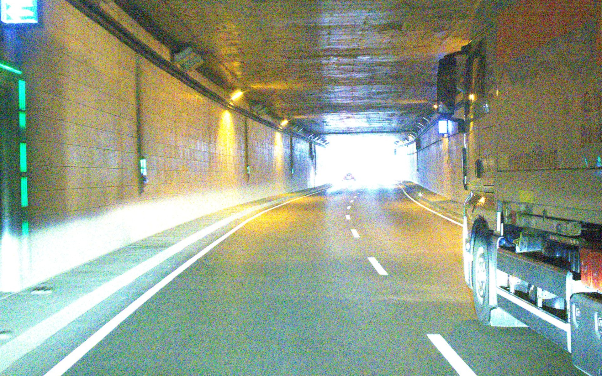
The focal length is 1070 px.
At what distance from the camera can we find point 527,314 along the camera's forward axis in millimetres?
8835

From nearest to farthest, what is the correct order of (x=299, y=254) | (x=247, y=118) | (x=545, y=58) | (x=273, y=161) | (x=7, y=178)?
(x=545, y=58) → (x=7, y=178) → (x=299, y=254) → (x=247, y=118) → (x=273, y=161)

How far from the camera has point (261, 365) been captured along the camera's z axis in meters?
8.31

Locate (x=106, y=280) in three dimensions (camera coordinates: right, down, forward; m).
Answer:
(-2.36, 1.17, 13.15)

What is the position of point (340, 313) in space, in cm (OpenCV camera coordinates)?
(44, 137, 1146)

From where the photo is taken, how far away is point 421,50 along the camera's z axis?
28801 mm

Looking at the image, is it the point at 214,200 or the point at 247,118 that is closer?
the point at 214,200

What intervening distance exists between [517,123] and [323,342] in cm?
253

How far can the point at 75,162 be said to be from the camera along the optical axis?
14.3 meters

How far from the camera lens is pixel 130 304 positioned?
12.0 metres

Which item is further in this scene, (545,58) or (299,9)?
(299,9)

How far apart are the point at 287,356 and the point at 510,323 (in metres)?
2.29

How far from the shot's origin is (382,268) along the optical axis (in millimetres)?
16534

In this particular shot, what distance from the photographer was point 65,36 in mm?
11901

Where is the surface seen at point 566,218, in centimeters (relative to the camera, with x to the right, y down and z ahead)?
(192, 25, 771)

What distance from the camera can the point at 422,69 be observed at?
34308 millimetres

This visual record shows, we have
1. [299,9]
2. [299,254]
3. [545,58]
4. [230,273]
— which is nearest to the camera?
[545,58]

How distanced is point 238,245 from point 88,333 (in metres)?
11.3

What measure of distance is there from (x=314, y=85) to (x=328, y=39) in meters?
14.5

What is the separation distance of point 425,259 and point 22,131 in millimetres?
8481

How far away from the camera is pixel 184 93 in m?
26.4

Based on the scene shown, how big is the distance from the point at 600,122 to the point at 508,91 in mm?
2816

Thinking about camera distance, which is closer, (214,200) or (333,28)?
(333,28)
